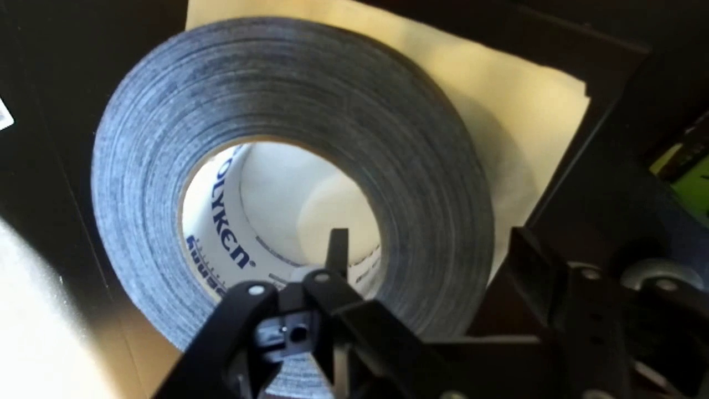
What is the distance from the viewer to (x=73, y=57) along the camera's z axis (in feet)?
0.955

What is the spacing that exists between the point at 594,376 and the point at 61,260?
0.440m

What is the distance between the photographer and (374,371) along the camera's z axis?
8.2cm

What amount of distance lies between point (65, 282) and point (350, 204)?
317 mm

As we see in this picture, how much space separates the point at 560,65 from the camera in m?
0.195

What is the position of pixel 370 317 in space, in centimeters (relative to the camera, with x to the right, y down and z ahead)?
(0.3, 2.7, 9.5)

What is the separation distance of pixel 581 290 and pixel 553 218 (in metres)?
0.164

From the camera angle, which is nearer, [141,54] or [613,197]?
[613,197]

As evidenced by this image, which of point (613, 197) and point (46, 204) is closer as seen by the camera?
point (613, 197)

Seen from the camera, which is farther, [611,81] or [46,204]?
[46,204]

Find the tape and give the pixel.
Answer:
(302, 88)

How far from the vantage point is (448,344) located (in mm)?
95

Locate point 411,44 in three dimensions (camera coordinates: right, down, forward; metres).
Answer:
(0.026, -0.075, 0.193)

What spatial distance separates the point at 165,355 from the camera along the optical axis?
40.1 cm

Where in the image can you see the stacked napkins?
[526, 99]

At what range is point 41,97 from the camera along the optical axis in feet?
1.017

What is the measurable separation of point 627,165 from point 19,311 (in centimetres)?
55.5

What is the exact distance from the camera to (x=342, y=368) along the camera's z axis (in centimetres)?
10.2

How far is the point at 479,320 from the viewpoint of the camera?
0.304 meters
